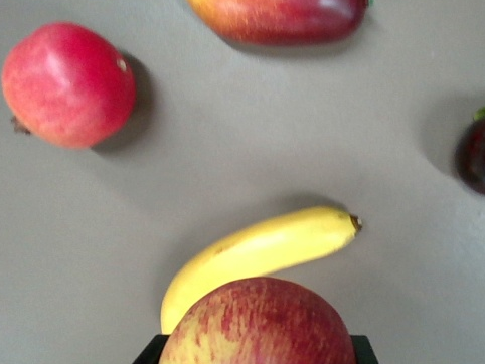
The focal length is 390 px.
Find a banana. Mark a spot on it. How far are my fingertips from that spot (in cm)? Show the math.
Where the fingertips would meet: pixel (260, 363), depth ≈ 16.4 cm
Banana: pixel (278, 242), depth ≈ 27.9 cm
Forward = object depth - fingertip depth = 27.9 - 16.4 = 11.5 cm
Right of the fingertips ≈ 0.5 cm
Down from the fingertips ≈ -4.3 cm
Straight-line distance = √(forward² + right² + down²) = √(11.5² + 0.5² + (-4.3)²) = 12.3 cm
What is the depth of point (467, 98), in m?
0.28
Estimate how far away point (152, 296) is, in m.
0.34
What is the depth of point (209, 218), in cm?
31.8
